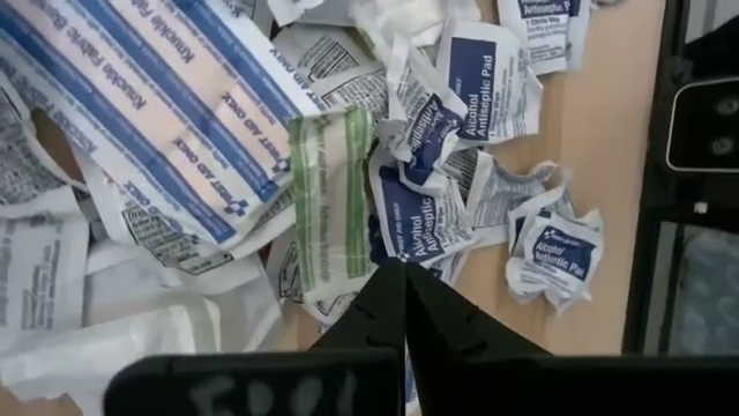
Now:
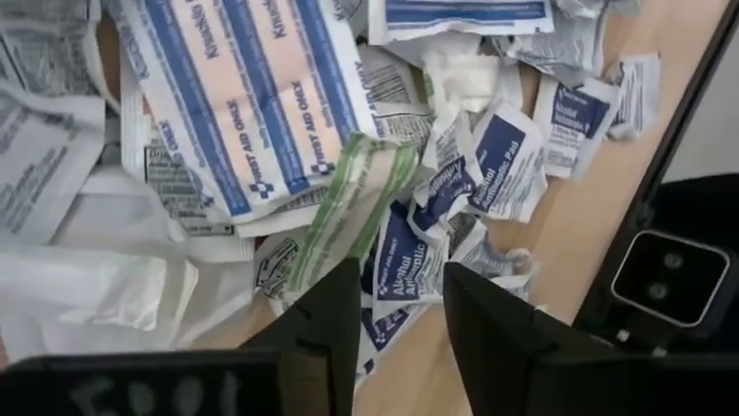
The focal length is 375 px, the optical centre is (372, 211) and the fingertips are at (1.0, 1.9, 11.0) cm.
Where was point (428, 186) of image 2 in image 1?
[407, 139]
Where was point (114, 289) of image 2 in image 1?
[152, 344]
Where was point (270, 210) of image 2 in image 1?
[253, 224]
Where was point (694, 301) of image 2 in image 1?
out of view
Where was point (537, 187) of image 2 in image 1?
[533, 92]
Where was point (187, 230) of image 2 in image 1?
[189, 271]
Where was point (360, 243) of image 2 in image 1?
[353, 222]
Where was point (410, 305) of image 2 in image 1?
[441, 261]
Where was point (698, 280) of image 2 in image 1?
out of view
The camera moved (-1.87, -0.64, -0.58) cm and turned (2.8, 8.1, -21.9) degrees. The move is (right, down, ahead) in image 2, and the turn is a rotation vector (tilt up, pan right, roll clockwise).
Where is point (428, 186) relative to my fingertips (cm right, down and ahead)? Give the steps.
In image 1: (407, 139)
Lens distortion: small
Without the rotation = (407, 139) rotated by (-2.8, -8.1, 21.9) degrees = (376, 166)
Shift in x = 376 - 428 = -52 px
Pixels from centre = 376 - 372 = 4 px
Depth = (focal length * move right - pixels from centre * move ahead) / shift = (375 * (-1.87) - 4 * (-0.58)) / (-52) = (-701.25 - (-2.32)) / (-52) = -698.93 / (-52) = 13.4 cm
Right of the camera = (x - centre x) * depth / focal length = (428 - 372) * 13.4 / 375 = 2.0 cm
Down from the camera = (y - centre y) * depth / focal length = (186 - 211) * 13.4 / 375 = -0.9 cm
From the fingertips = (right, down, depth) - fingertips = (2.0, -0.9, 13.4) - (1.0, 1.9, 11.0) = (1.0, -2.8, 2.4) cm
Would the fingertips close on that exact spot? no
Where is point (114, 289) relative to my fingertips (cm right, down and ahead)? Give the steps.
In image 1: (152, 344)
Lens distortion: small
Without the rotation = (152, 344) rotated by (-2.8, -8.1, 21.9) degrees = (27, 266)
Shift in x = 27 - 114 = -87 px
Pixels from centre = 27 - 372 = -345 px
Depth = (focal length * move right - pixels from centre * move ahead) / shift = (375 * (-1.87) - (-345) * (-0.58)) / (-87) = (-701.25 - 200.1) / (-87) = -901.35 / (-87) = 10.4 cm
Right of the camera = (x - centre x) * depth / focal length = (114 - 372) * 10.4 / 375 = -7.2 cm
Down from the camera = (y - centre y) * depth / focal length = (289 - 211) * 10.4 / 375 = 2.2 cm
From the fingertips = (right, down, depth) - fingertips = (-7.2, 2.2, 10.4) - (1.0, 1.9, 11.0) = (-8.2, 0.3, -0.6) cm
Would the fingertips close on that exact spot? no
